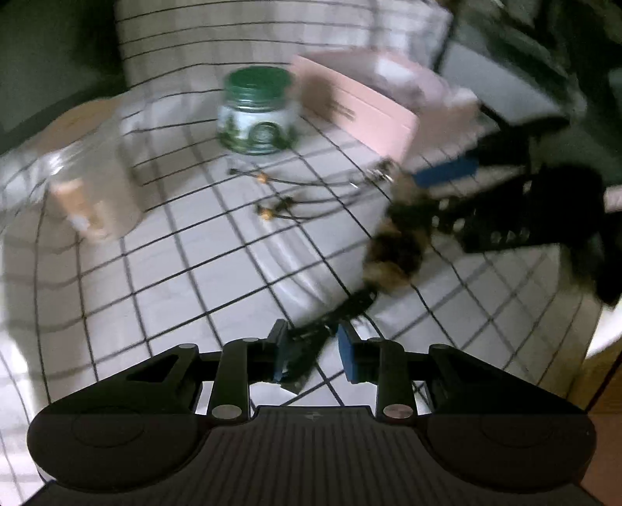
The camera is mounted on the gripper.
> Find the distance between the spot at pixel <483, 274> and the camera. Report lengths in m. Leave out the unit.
0.237
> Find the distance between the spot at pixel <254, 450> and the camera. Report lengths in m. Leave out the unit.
0.047
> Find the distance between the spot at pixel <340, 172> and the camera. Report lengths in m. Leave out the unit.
0.286
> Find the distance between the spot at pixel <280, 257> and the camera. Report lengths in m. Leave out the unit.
0.220
